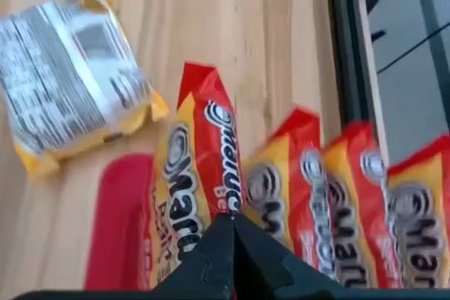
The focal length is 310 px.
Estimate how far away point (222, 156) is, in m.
0.115
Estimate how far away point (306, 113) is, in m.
0.144
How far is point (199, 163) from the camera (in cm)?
11.6
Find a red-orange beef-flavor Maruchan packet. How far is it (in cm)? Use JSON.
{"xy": [285, 207], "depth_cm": 12.6}
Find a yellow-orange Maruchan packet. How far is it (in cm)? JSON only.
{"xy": [81, 98], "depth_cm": 20.8}
